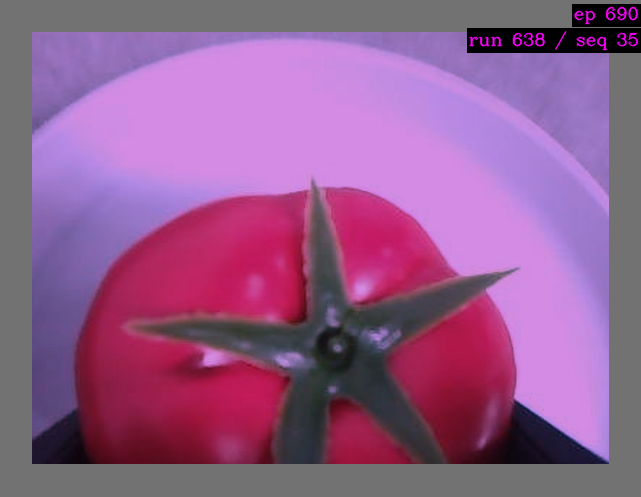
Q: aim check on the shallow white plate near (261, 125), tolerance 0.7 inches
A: nope
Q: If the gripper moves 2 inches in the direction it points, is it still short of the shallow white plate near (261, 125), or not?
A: yep
